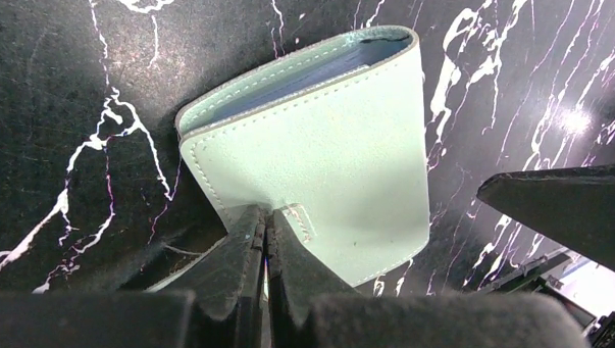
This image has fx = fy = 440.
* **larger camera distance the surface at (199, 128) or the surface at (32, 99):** surface at (199, 128)
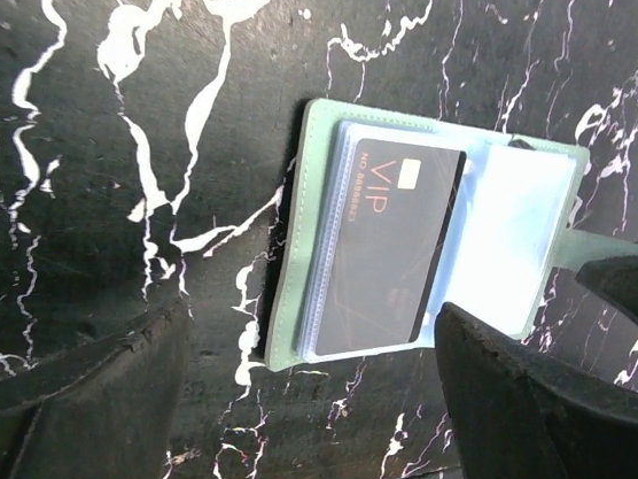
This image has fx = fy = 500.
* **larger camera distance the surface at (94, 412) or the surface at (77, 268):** surface at (77, 268)
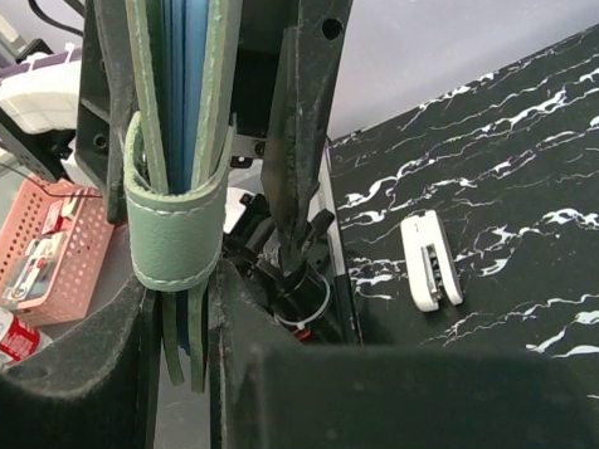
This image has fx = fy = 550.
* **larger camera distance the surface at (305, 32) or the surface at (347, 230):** surface at (347, 230)
